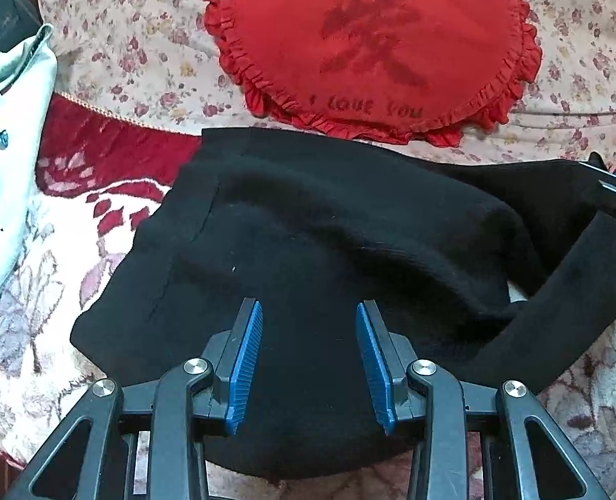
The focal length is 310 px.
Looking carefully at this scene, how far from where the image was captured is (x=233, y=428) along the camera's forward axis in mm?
68

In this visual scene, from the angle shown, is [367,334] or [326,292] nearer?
[367,334]

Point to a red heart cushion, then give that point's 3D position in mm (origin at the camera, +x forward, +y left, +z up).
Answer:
[373,20], at (256, -68, 237)

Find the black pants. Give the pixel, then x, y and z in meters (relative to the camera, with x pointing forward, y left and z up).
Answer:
(312, 248), at (0.198, -0.003, 0.001)

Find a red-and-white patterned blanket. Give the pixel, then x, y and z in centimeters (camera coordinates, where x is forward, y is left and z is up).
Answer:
(73, 218), at (24.2, 23.0, 2.8)

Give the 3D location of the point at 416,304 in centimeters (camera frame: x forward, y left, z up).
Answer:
(17.4, -6.3, -3.3)

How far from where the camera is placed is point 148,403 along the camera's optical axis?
2.71 inches

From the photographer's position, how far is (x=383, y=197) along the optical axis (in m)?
0.213

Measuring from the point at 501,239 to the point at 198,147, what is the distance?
27.2 centimetres

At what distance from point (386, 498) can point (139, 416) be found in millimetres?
150

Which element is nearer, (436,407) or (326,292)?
(436,407)

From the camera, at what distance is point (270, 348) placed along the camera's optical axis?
0.510 ft

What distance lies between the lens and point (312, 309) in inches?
6.76

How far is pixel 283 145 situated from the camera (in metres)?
0.264

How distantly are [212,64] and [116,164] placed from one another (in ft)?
0.721

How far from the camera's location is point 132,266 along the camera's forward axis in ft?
0.607

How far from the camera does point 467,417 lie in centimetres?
6.6

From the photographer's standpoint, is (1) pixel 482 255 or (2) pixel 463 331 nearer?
(2) pixel 463 331

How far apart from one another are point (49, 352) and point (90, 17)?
596mm

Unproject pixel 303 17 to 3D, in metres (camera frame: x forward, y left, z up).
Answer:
(0.263, 0.004, 0.244)
